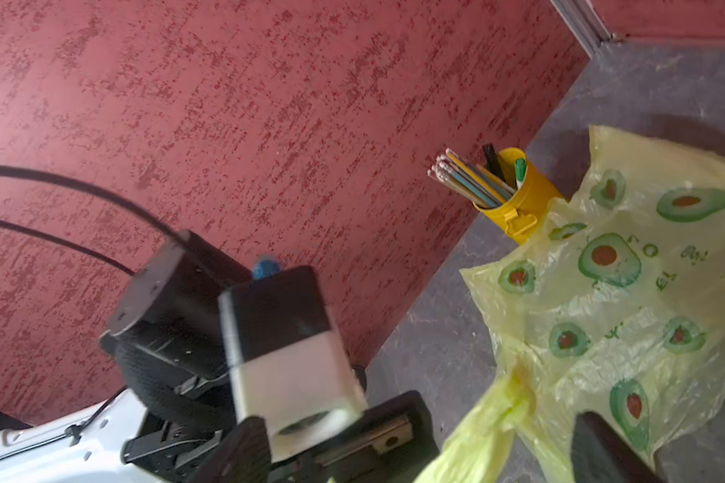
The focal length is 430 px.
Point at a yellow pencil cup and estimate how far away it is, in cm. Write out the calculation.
Position in the image: (519, 216)
Edge pixels: (492, 219), (537, 168)
Apparent span = sqrt((537 - 492)**2 + (219 - 168)**2) = 68 px
Real span ~ 8.4 cm
Depth = focal length * real span / apparent span = 430 * 8.4 / 68 = 53.1 cm
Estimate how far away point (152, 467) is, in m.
0.250
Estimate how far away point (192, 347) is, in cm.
20.9
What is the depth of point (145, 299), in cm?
20.3
